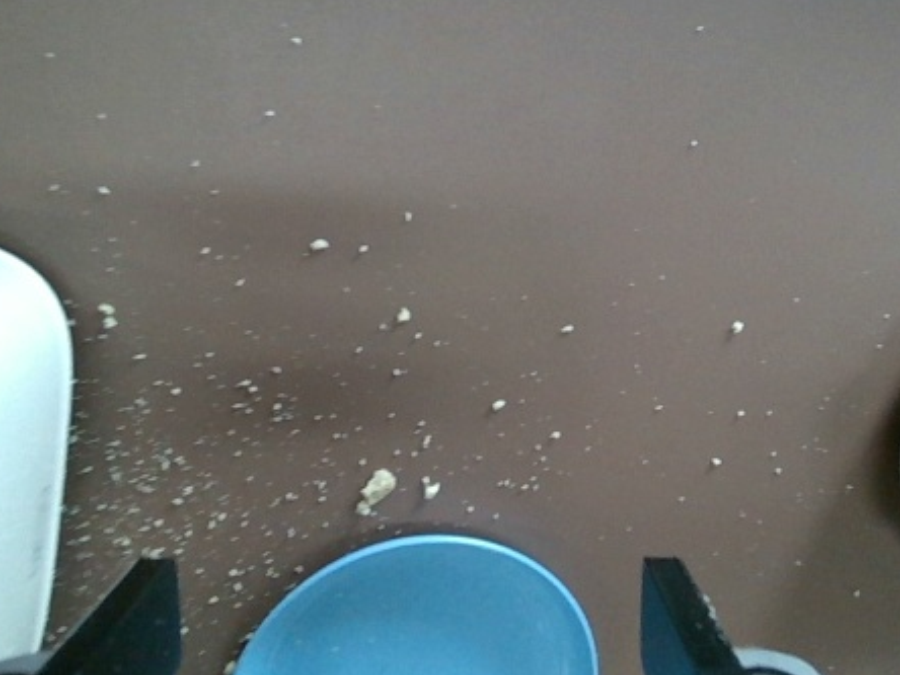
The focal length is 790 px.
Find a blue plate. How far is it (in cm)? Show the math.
Position in the image: (436, 645)
Opposite edges: (248, 645), (594, 645)
Apparent span = 594 - 248 = 346 px
Real span ≈ 18.1 cm
Distance = focal length · real span / apparent span = 790 · 18.1 / 346 = 41.3 cm
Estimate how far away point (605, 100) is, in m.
0.392
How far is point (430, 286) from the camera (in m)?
0.390
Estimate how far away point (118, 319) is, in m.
0.360
